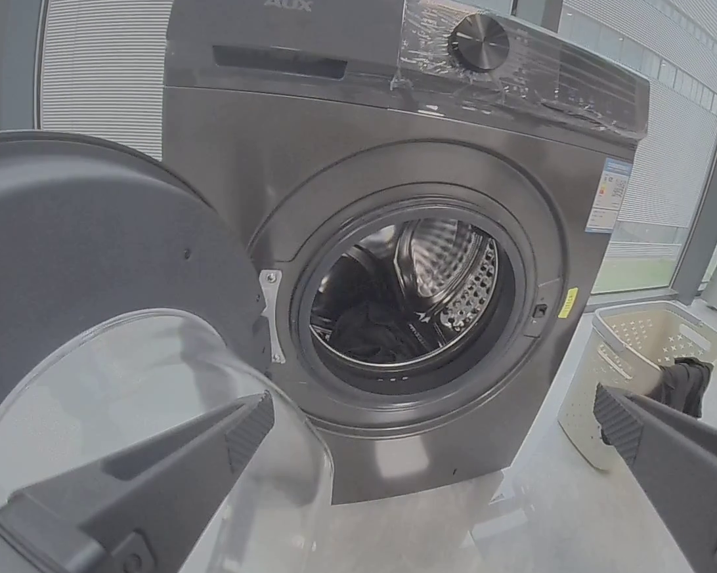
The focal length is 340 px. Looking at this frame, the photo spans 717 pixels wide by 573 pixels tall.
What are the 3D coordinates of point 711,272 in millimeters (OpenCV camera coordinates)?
(2034, 13, 1347)

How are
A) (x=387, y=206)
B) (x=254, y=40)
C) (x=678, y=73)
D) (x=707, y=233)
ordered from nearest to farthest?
(x=254, y=40) → (x=387, y=206) → (x=678, y=73) → (x=707, y=233)

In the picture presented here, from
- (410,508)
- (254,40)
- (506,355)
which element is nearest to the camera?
(254,40)

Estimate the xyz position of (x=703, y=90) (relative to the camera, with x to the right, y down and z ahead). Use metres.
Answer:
(1.633, -0.891, 0.923)

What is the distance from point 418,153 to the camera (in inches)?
12.95

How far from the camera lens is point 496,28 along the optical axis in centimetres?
25.5

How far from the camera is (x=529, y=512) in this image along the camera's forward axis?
622 mm

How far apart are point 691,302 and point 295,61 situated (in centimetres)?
229.8

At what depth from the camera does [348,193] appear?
0.345 m

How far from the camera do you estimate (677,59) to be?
33.03 inches

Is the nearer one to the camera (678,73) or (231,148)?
(231,148)

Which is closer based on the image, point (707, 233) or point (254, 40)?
point (254, 40)

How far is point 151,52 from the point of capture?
28.53 inches

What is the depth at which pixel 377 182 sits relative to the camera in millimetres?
342

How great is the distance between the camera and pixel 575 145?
33.5 centimetres

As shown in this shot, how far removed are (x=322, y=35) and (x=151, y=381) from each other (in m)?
0.287

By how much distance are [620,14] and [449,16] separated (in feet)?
3.931

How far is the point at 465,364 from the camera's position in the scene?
20.51 inches

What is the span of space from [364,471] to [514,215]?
19.72 inches

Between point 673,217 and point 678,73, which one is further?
point 673,217

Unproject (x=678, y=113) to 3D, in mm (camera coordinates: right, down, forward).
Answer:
(1431, -739, 979)

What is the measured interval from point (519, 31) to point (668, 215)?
1.729 metres

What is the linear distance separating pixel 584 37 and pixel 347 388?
49.83 inches
